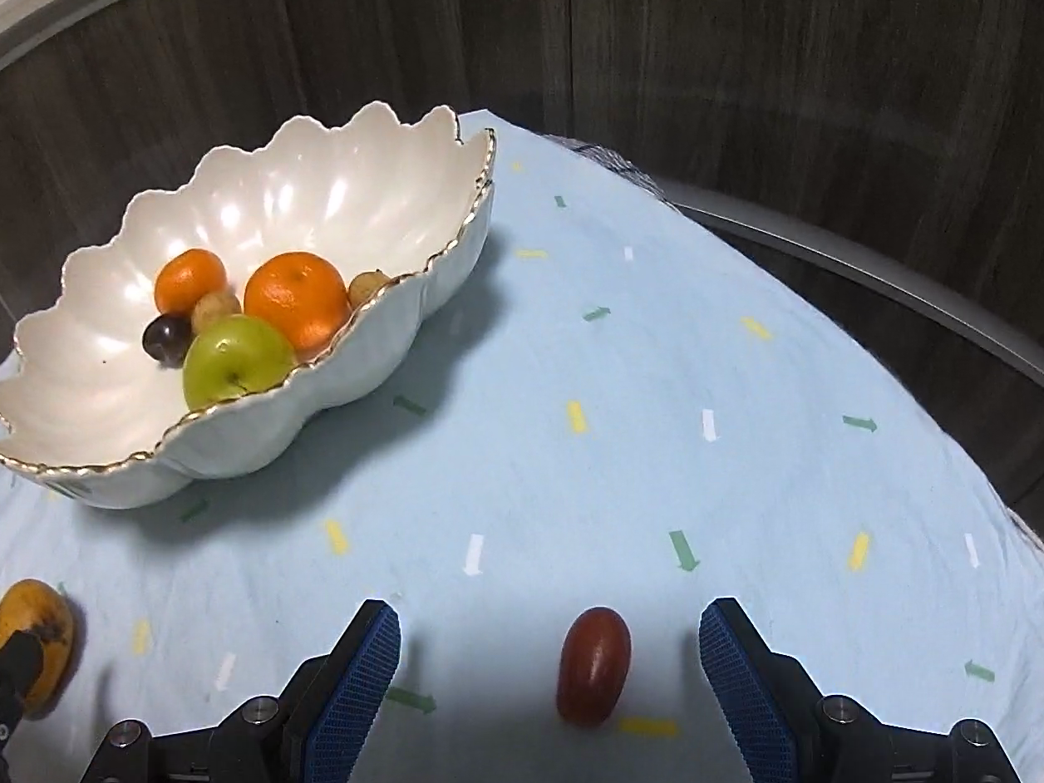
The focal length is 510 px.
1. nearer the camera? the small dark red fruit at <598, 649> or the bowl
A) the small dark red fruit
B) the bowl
A
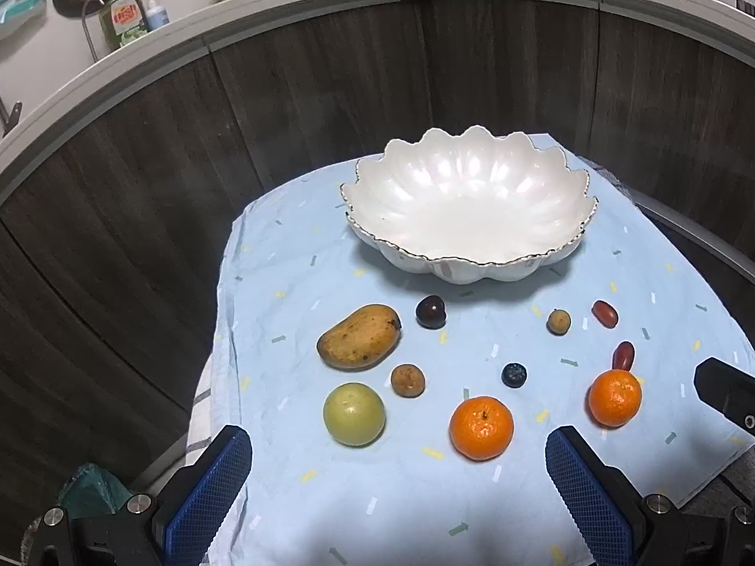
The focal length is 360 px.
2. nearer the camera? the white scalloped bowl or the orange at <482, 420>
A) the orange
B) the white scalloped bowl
A
